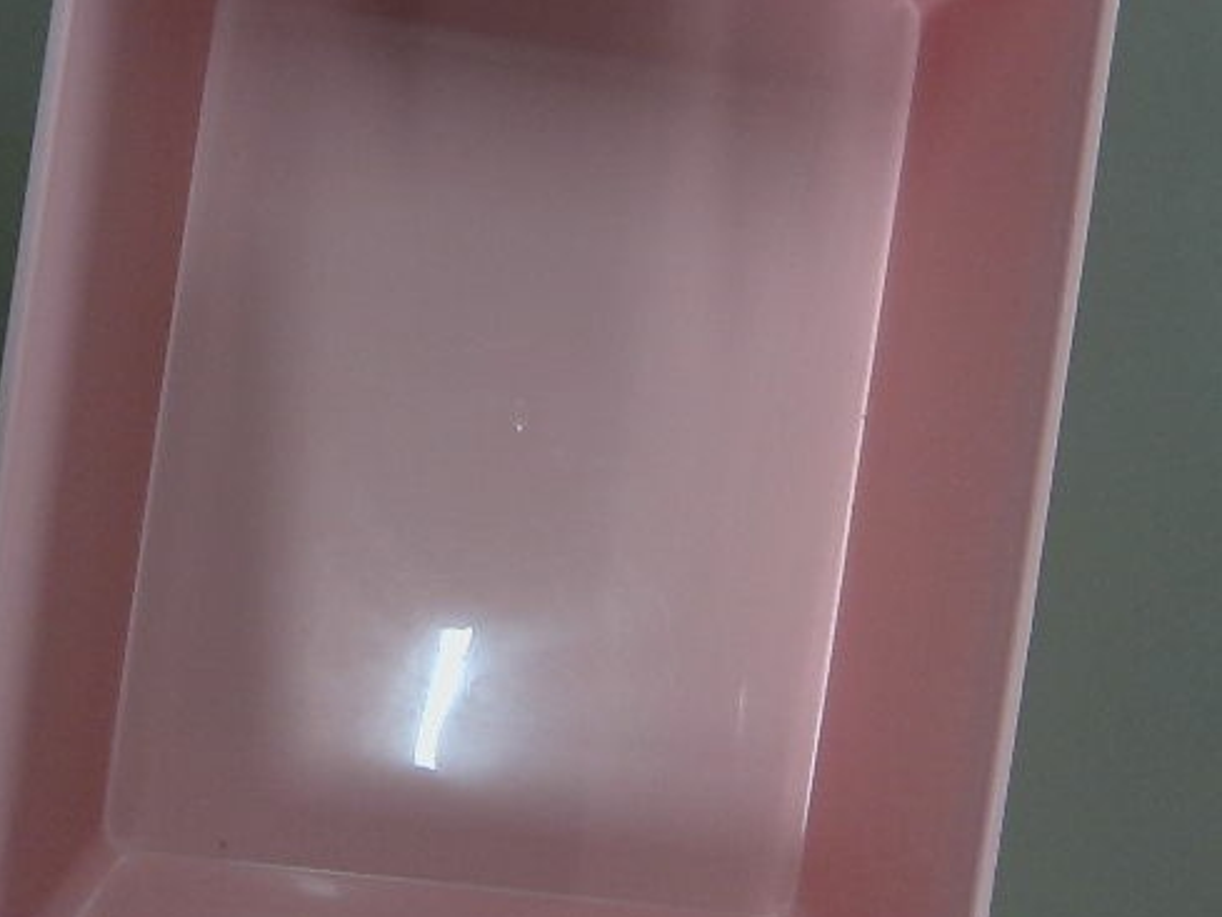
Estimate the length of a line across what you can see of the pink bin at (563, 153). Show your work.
Physical size ≈ 24.4 cm
Edges: (14, 314), (1051, 459)
Size in the image = √((1051 − 14)² + (459 − 314)²) = 1047 px
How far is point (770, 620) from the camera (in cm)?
37.5
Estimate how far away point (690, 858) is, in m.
0.375
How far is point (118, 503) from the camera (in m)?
0.335
